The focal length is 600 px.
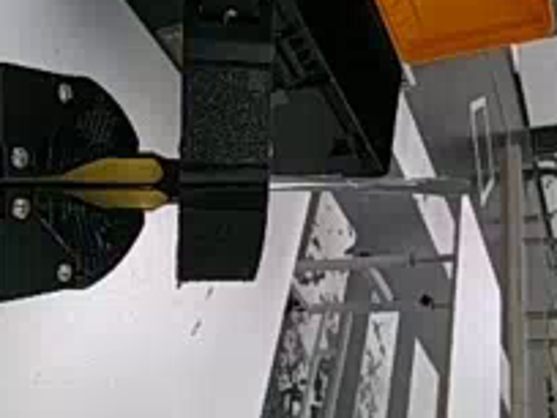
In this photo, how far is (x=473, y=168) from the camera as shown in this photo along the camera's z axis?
601.8 centimetres

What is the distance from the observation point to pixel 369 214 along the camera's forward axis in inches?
124.50

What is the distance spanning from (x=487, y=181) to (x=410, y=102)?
2934 mm

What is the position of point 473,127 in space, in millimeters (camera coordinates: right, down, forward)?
(2134, -895, 6295)

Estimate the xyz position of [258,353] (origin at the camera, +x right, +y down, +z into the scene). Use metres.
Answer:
(-0.020, 0.151, 0.634)

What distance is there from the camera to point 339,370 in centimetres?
238.5

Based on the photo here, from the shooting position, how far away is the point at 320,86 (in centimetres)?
51.0

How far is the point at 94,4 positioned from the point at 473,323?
4.563ft

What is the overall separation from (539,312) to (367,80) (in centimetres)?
724.2

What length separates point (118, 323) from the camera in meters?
0.467

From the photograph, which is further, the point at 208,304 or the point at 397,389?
the point at 397,389

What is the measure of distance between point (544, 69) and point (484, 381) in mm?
8696

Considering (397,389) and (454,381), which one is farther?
(397,389)

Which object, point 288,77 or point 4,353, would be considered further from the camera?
point 288,77

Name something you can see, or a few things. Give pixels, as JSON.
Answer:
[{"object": "yellow handle", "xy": [118, 170]}]

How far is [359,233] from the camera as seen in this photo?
297.5 centimetres

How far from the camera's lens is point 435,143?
15.514 ft

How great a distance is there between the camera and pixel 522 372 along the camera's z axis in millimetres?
6228
